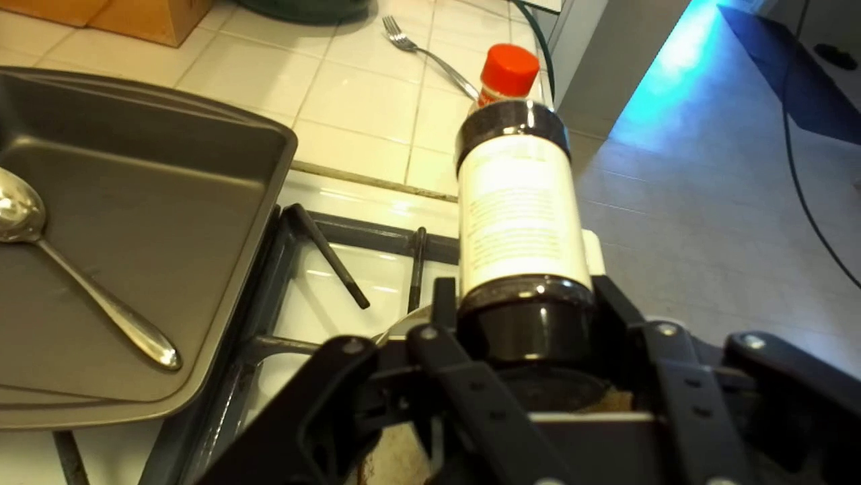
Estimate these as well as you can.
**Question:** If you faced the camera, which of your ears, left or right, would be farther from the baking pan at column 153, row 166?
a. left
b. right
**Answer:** a. left

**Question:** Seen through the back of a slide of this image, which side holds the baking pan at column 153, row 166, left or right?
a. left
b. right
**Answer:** b. right

